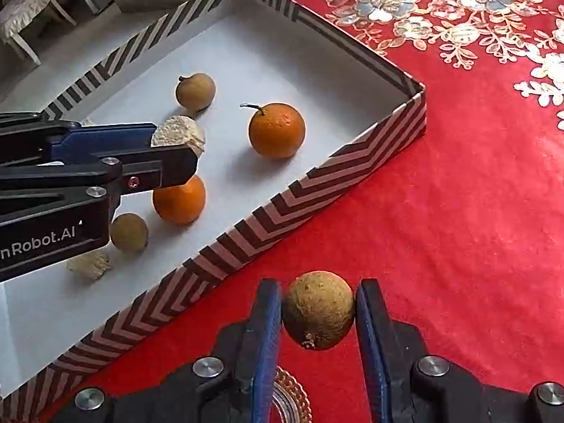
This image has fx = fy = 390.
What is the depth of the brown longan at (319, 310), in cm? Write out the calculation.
Actual size: about 2.5 cm
Edge pixels: (319, 270), (319, 350)
Size in pixels = 350 - 270 = 80 px
Depth = focal length * actual size / size in pixels = 390 * 2.5 / 80 = 12.2 cm
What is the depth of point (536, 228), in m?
0.177
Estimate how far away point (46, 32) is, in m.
2.416
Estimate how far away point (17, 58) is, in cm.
236.8
